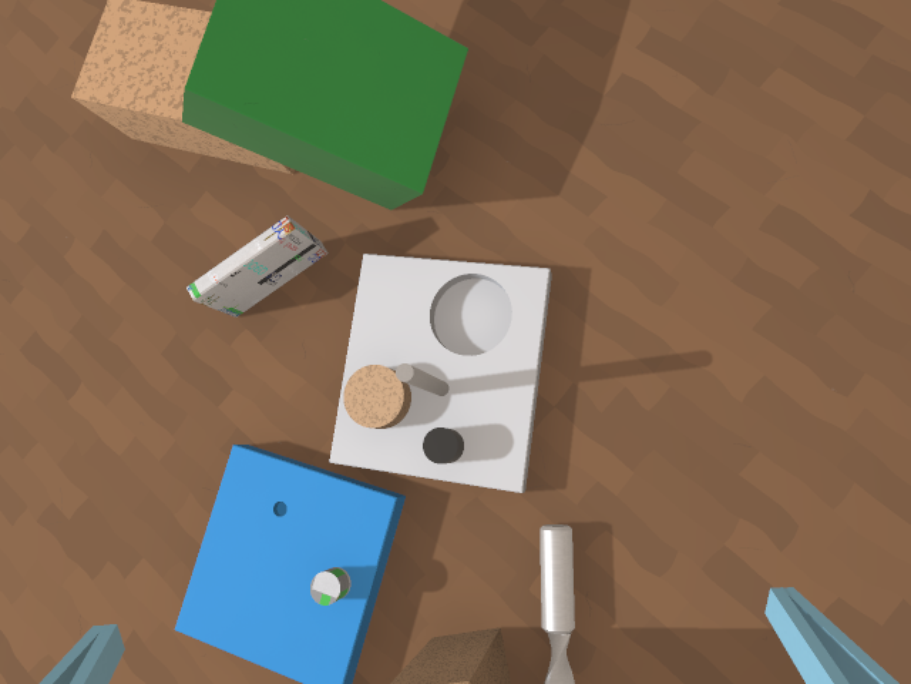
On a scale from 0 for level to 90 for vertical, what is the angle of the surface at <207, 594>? Around 0 deg.
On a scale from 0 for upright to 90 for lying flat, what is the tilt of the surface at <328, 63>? Around 53 deg.
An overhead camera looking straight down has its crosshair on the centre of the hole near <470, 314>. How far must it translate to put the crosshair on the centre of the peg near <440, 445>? Around 6 cm.
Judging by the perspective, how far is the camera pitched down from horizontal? Around 75 deg.
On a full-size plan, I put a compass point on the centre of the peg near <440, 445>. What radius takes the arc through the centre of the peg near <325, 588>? Around 7 cm.
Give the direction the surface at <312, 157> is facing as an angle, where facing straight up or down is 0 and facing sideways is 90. Around 90 deg.
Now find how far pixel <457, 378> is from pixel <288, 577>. Around 11 cm.
